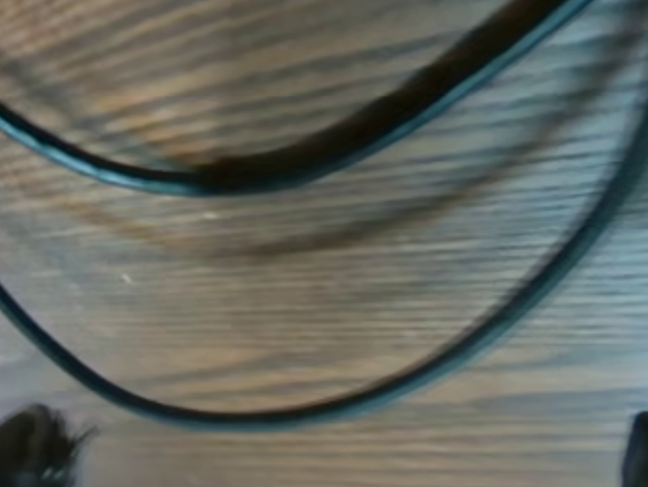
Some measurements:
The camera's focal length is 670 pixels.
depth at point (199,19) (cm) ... 11
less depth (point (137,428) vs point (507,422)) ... point (507,422)
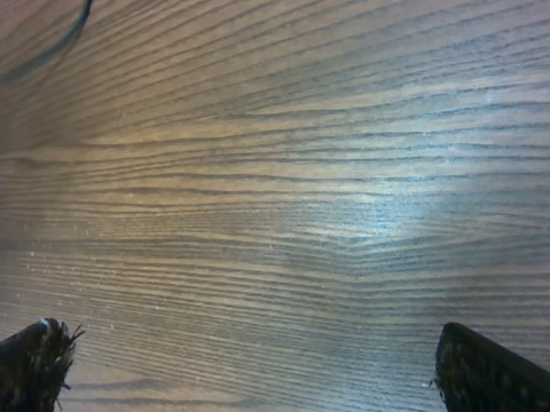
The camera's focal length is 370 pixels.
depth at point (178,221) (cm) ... 23
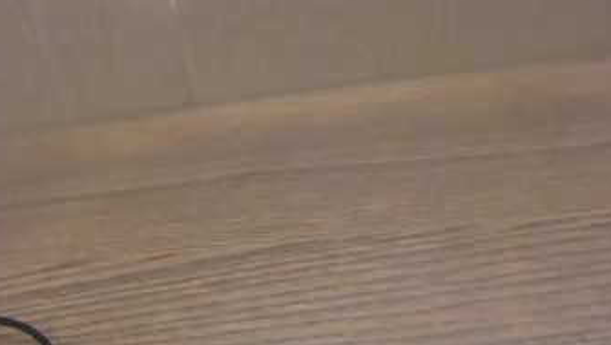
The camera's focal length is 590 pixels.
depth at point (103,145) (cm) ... 58
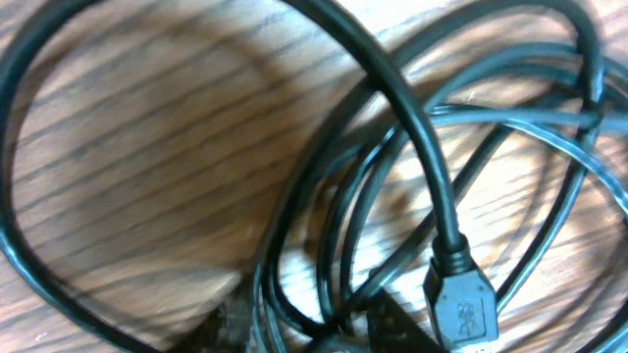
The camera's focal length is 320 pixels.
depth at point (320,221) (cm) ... 10
